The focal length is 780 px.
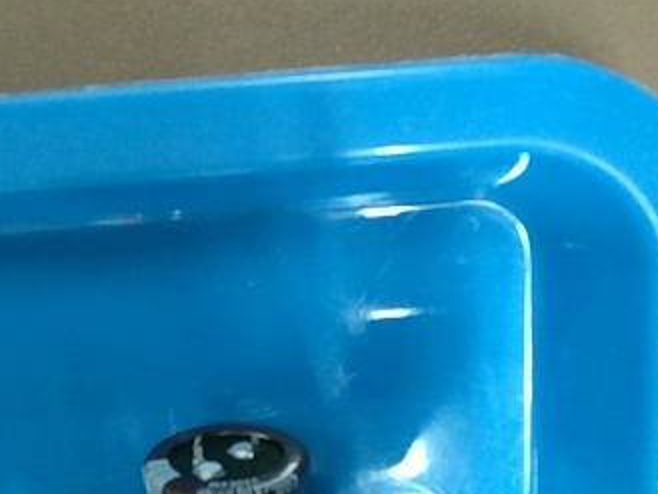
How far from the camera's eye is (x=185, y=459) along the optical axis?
0.451 feet

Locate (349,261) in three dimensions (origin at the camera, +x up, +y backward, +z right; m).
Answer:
(-0.003, -0.151, 0.004)

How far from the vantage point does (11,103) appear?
11.3 cm

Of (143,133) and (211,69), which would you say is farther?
(211,69)

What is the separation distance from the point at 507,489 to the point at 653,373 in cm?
4.8

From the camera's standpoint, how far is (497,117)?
0.118 meters

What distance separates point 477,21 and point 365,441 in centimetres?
8.4

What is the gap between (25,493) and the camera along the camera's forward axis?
0.155m

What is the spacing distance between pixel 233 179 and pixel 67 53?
4.8cm

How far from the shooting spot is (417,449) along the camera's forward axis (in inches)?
6.26

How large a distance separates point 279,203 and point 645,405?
72mm

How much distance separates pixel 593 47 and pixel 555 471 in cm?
8.3

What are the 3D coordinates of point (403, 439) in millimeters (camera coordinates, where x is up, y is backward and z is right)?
(-39, -158, 15)

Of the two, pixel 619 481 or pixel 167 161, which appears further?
pixel 619 481

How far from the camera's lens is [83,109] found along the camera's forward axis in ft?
0.373

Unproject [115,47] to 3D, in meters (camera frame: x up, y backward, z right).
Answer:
(0.037, -0.143, -0.040)

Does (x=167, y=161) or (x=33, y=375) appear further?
(x=33, y=375)

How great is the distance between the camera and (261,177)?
0.122m

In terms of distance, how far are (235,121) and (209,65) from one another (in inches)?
1.34

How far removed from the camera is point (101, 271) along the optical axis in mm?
148

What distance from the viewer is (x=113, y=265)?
0.484 feet
